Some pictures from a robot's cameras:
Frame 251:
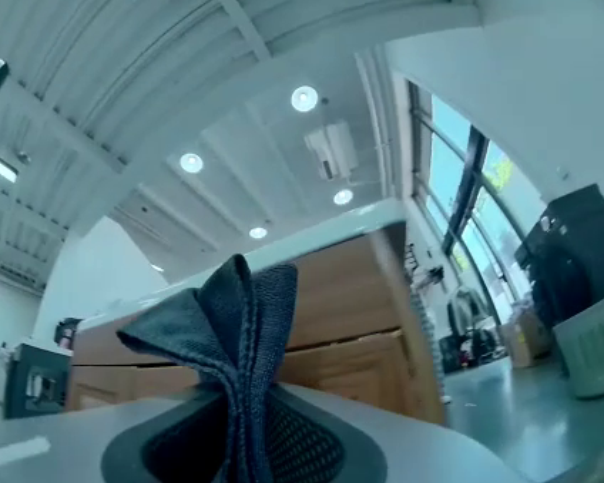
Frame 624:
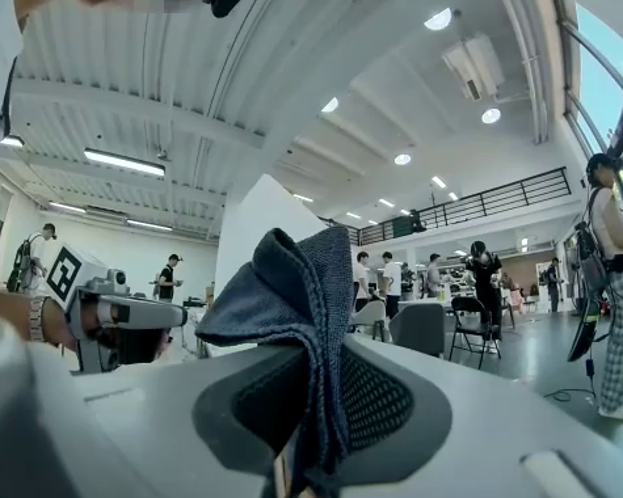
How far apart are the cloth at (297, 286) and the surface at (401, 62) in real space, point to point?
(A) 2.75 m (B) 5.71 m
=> (B)
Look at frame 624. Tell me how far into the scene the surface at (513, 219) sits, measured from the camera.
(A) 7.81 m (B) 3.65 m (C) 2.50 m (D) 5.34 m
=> (B)
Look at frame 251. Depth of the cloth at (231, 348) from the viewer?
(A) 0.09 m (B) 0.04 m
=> (A)
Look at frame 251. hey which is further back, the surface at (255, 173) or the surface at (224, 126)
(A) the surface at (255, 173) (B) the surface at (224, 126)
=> (A)
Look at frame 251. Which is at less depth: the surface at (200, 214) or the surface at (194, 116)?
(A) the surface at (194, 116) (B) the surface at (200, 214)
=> (A)
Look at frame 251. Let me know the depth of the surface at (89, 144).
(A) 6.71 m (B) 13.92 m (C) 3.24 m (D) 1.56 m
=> (D)
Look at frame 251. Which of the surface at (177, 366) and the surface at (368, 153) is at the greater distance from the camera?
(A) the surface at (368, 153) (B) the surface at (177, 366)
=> (A)
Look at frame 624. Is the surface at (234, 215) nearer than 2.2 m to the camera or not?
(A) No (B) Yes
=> (A)
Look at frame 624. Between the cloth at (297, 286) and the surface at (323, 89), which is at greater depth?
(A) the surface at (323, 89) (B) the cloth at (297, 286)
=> (A)
